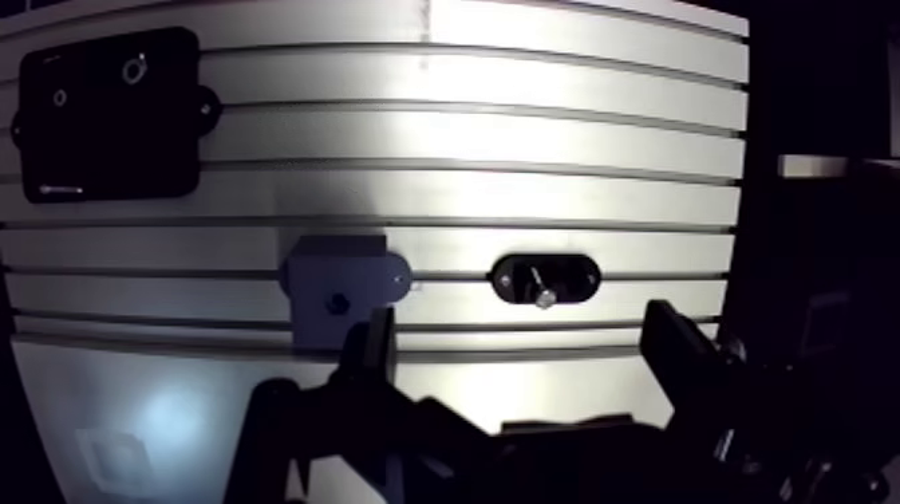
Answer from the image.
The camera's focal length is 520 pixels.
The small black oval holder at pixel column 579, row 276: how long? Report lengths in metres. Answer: Approximately 0.103 m.
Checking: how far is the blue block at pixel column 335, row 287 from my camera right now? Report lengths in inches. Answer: Approximately 15.2 in.
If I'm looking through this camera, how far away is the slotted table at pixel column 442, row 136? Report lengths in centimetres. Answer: Approximately 42.9 cm.
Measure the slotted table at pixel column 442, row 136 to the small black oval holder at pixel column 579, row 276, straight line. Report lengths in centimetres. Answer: Approximately 17.1 cm.
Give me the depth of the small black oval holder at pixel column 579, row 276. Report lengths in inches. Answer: Approximately 17.4 in.
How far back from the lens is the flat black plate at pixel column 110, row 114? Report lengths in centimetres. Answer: Approximately 39.1 cm.
